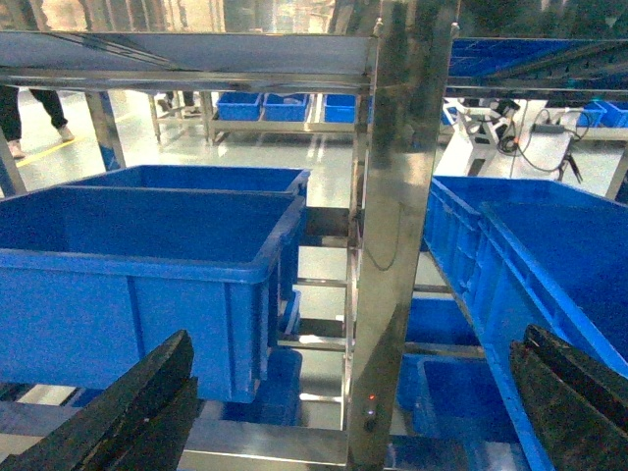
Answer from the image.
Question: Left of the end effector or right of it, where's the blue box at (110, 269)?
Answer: Easy: left.

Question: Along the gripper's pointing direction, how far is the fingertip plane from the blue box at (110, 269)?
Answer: Roughly 24.4 cm ahead of the tips.

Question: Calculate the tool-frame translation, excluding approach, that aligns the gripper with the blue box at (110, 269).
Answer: It's 21.2 cm left and 14.5 cm down.

